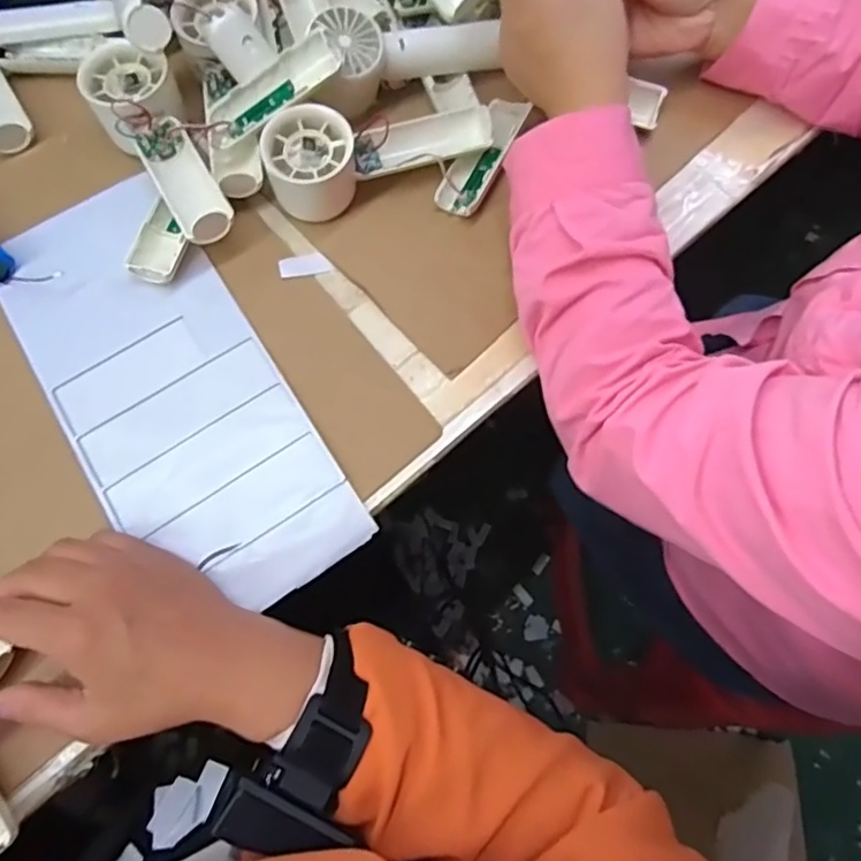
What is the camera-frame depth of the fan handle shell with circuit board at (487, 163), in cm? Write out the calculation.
Edge pixels: (510, 101), (447, 214)
Actual size across the view ~ 9.0 cm
Apparent size = sqrt((510 - 447)**2 + (214 - 101)**2) = 129 px
Focal length ~ 650 px
Depth = focal length * actual size / apparent size = 650 * 9.0 / 129 = 45.3 cm
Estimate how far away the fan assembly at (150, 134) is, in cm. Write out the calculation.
Edge pixels: (99, 46), (228, 234)
Actual size across the view ~ 15.1 cm
Apparent size = sqrt((228 - 99)**2 + (234 - 46)**2) = 228 px
Depth = focal length * actual size / apparent size = 650 * 15.1 / 228 = 43.0 cm
